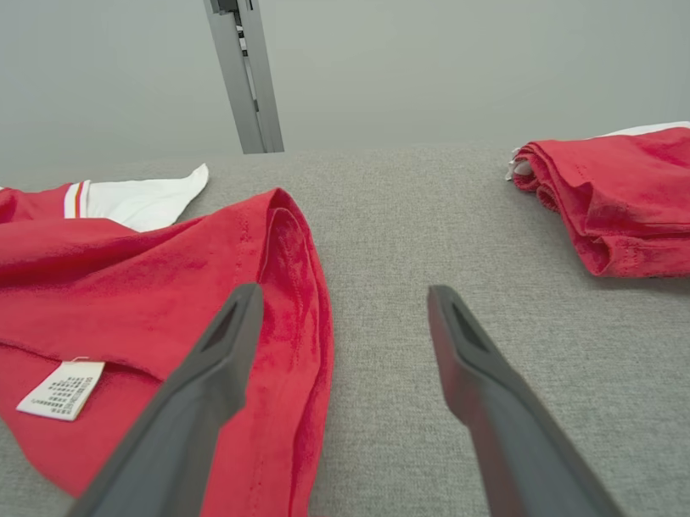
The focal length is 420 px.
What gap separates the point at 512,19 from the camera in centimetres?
61.2

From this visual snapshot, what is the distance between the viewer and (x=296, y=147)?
2.432ft

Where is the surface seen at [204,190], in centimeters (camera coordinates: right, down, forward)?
(-12.1, -5.9, 35.5)

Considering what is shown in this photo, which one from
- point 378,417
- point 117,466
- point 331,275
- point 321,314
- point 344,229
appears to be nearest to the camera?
point 117,466

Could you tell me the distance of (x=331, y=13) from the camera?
0.615 m

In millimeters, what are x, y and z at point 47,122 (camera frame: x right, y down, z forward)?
(-535, -245, 719)

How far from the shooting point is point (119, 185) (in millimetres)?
371

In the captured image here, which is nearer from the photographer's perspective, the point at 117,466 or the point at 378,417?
the point at 117,466

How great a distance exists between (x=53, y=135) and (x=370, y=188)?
0.702 metres

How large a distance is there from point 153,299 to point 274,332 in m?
0.069

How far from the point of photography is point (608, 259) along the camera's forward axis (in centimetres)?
22.3

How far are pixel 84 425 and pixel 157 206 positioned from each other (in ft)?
0.603

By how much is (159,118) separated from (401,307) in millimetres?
657

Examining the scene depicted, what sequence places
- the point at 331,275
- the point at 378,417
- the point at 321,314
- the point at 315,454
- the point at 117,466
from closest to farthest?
the point at 117,466 < the point at 315,454 < the point at 378,417 < the point at 321,314 < the point at 331,275

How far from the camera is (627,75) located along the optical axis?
25.60 inches

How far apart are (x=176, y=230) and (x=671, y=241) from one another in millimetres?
264

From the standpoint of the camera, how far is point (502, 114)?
2.284 ft

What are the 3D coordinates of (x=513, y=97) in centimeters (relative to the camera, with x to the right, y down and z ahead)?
(26.8, -25.9, 67.9)

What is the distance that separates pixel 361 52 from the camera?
2.118ft

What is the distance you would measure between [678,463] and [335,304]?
0.161 meters

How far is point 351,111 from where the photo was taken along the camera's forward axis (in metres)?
0.700

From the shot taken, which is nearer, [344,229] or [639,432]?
[639,432]

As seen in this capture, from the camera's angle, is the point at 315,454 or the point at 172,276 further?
the point at 172,276
